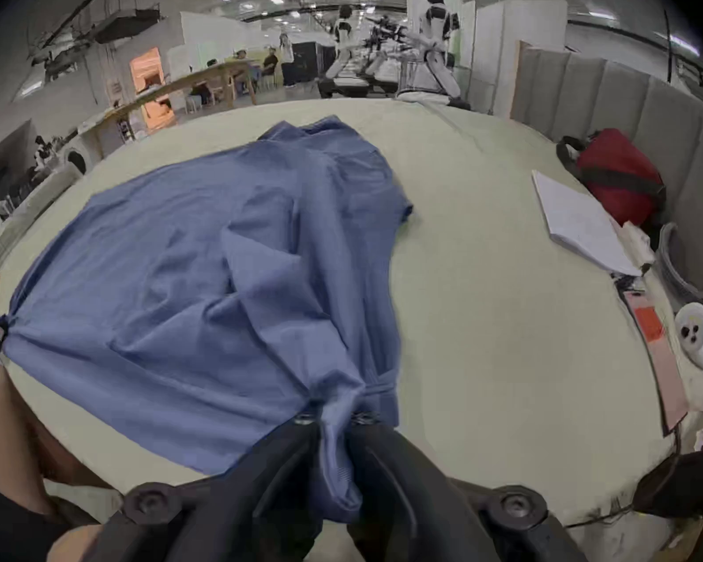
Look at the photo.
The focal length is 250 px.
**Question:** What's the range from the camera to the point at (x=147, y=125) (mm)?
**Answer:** ~4145 millimetres

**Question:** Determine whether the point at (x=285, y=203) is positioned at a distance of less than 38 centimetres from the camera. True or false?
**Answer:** True

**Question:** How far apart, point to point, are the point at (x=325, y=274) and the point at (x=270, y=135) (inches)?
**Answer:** ~12.7 inches

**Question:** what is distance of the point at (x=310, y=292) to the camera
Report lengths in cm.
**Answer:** ~15.5 centimetres

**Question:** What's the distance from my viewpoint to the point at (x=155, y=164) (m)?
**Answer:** ~0.427 metres

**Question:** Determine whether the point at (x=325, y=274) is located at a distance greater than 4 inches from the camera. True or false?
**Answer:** True

